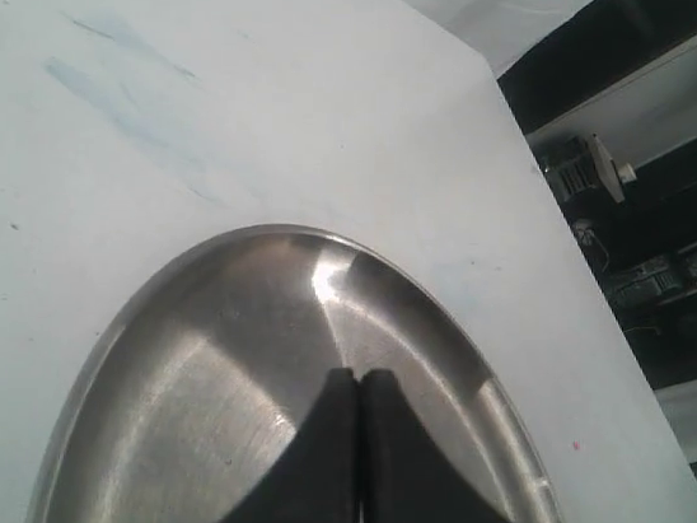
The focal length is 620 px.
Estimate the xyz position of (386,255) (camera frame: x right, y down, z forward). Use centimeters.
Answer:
(2.0, -0.3, 33.6)

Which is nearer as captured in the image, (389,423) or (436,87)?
(389,423)

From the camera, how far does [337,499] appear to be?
7.5cm

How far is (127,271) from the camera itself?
20.2 centimetres

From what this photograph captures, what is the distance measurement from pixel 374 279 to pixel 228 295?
87 millimetres

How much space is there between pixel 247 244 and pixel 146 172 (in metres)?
0.048

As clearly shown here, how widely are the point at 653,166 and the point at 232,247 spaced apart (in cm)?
335.1

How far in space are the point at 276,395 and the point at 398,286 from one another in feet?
0.317

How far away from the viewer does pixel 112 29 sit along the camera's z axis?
254 millimetres

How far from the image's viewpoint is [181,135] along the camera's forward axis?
25.6 cm

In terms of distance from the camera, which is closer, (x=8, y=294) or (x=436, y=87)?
(x=8, y=294)

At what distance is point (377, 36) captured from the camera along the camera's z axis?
50.3 cm

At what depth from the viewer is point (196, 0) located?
315mm

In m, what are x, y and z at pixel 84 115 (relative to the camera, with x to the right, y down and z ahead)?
(-0.092, -0.051, 0.220)

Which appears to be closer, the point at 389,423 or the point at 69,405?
the point at 389,423

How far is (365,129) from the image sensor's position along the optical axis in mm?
398

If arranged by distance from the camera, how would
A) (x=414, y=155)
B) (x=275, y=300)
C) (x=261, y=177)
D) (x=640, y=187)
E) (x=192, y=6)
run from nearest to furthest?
(x=275, y=300) < (x=261, y=177) < (x=192, y=6) < (x=414, y=155) < (x=640, y=187)

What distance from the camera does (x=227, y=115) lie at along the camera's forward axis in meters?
0.288

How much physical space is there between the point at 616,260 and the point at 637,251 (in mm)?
114

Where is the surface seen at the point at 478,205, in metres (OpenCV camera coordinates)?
(0.103, -0.044, 0.491)

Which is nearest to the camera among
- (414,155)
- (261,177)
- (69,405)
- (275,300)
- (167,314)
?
(69,405)

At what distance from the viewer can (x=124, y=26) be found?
26.1 cm

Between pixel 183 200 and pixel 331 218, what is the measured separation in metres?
0.092
